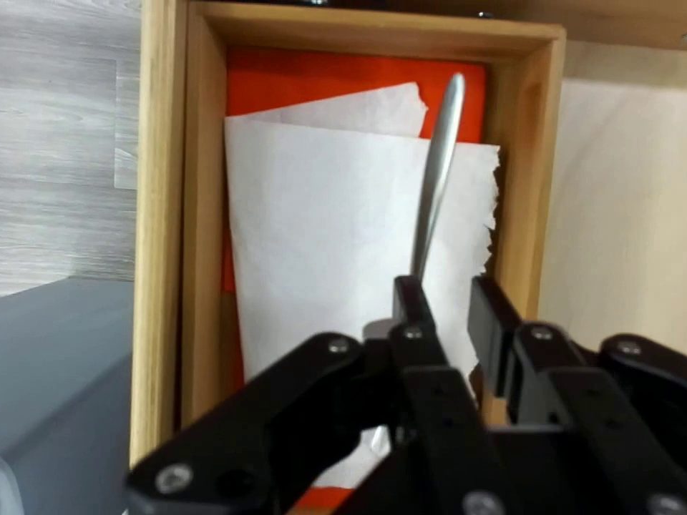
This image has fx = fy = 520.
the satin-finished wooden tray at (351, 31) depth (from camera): 9 in.
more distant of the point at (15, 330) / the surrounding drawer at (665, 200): The point at (15, 330).
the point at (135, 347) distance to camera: 9 in.
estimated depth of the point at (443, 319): 11 in.
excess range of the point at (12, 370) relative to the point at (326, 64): 10 in.
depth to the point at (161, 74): 8 in.
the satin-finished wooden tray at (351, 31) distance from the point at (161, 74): 3 in.
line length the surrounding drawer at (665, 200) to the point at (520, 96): 4 in.
